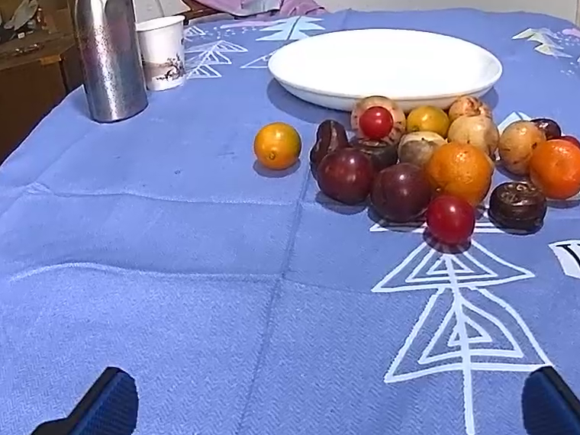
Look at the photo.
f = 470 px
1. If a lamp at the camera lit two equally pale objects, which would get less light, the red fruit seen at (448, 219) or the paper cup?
the paper cup
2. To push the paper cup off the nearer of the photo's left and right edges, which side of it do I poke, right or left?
right
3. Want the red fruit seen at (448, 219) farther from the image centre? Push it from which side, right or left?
left
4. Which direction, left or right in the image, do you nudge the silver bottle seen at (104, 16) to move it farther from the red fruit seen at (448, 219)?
left
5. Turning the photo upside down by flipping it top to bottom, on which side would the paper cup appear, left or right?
left
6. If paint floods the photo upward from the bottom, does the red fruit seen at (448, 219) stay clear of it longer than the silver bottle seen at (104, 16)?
no
